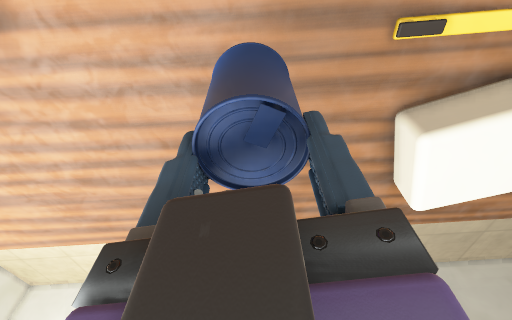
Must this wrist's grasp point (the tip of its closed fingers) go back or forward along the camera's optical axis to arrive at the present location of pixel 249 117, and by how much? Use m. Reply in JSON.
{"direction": "back", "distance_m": 0.034}

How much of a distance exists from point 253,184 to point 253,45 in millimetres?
104

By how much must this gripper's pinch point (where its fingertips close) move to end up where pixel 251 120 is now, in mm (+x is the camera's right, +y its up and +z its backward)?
(-1, 7, 34)

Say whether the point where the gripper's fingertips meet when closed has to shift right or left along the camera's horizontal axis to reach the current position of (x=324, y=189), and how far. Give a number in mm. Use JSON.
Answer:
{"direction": "right", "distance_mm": 29}

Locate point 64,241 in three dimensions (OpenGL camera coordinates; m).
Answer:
(-0.494, -0.210, -0.621)

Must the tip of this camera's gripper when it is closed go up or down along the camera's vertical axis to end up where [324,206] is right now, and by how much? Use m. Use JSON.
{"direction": "down", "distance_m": 0.036}

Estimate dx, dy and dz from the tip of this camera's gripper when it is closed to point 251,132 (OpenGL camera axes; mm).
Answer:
(-1, 1, 31)

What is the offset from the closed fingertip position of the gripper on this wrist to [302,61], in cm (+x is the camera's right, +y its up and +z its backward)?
(6.8, 12.8, -18.9)

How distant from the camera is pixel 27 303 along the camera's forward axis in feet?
7.672

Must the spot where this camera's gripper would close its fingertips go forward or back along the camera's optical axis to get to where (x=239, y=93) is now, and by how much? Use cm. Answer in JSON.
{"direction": "back", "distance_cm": 4.0}

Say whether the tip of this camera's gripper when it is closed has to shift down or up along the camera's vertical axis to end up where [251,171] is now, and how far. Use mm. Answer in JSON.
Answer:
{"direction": "down", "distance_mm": 21}

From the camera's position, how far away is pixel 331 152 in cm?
11.0

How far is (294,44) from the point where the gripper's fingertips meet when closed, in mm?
234

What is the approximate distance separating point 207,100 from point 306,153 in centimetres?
6.4

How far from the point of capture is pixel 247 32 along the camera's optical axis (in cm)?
32.1

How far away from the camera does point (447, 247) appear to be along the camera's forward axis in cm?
219.1

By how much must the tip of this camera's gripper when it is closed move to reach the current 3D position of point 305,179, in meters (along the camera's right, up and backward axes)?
(0.104, -0.054, -0.342)

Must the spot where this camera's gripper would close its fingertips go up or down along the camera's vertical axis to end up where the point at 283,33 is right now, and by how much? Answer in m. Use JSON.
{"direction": "up", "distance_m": 0.156}

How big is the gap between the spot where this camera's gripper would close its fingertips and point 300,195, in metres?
0.397

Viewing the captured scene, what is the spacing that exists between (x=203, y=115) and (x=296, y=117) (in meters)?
0.047
